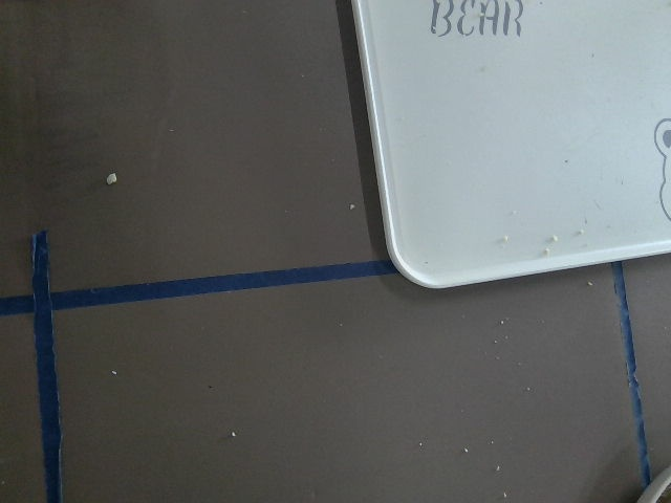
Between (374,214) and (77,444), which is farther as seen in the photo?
(374,214)

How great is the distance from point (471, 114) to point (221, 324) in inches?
8.96

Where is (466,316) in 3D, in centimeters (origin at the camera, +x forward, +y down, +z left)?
(34.0, 4.4, -9.0)

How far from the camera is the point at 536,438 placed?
0.35 meters

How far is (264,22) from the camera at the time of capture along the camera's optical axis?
1.039ft

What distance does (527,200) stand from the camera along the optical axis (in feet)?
1.18

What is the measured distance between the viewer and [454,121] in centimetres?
34.8

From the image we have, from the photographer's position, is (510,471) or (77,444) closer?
(77,444)

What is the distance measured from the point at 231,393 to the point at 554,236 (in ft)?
0.84

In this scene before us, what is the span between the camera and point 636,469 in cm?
37.0

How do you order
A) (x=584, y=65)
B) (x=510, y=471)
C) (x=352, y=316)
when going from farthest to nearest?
1. (x=584, y=65)
2. (x=510, y=471)
3. (x=352, y=316)

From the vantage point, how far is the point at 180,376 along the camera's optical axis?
283mm

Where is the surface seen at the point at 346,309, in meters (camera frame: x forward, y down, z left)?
(0.315, 0.036, -0.007)

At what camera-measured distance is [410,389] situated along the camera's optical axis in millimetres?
323

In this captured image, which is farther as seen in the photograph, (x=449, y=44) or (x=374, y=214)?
(x=449, y=44)

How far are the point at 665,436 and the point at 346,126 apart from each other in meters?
0.35

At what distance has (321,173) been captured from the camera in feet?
1.04

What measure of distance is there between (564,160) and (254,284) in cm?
25.4

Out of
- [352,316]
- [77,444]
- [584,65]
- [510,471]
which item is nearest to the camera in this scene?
[77,444]

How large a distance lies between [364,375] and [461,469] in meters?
0.10

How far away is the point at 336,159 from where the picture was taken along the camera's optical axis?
12.67 inches

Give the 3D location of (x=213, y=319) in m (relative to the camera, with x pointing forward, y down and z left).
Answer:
(0.291, 0.039, 0.073)
